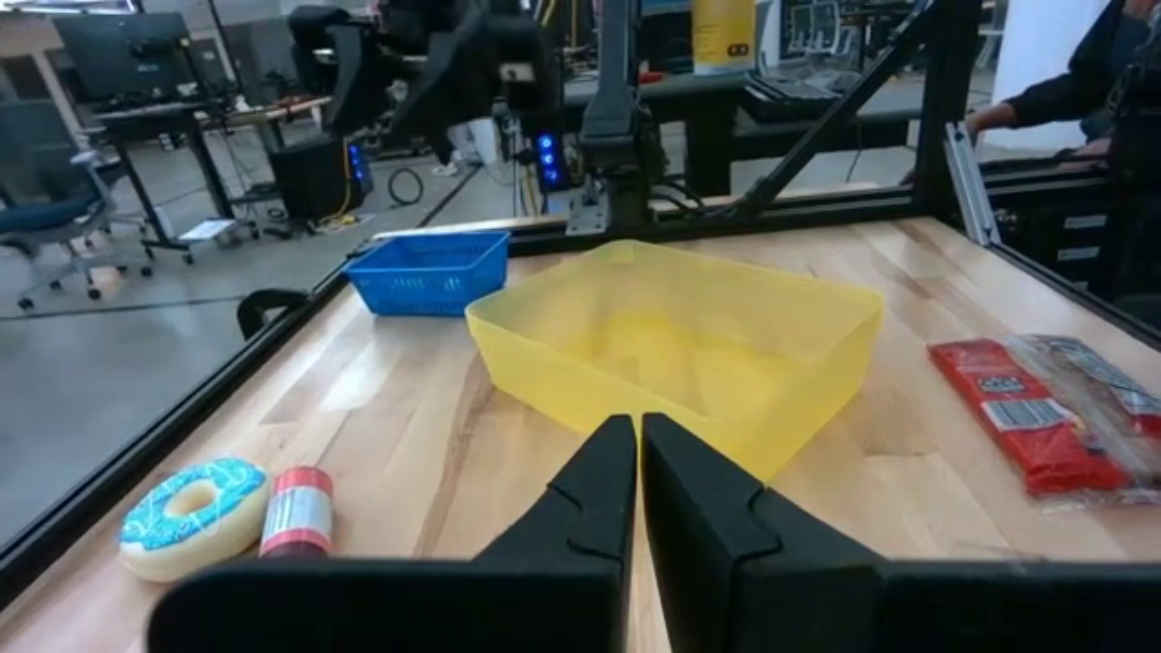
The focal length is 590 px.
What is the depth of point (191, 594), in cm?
3.4
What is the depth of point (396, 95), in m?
0.41
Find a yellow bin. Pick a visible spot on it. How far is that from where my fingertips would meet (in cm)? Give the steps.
Where the fingertips would meet: at (639, 434), depth ≈ 11.0 cm
Yellow bin: at (719, 343), depth ≈ 49.5 cm
Ahead = object depth - fingertip depth = 49.5 - 11.0 = 38.5 cm
Right of the fingertips ≈ 10.2 cm
Down from the fingertips ≈ -0.9 cm
Straight-line distance = sqrt(ahead^2 + right^2 + down^2) = sqrt(38.5^2 + 10.2^2 + (-0.9)^2) = 39.8 cm
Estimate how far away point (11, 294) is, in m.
3.29
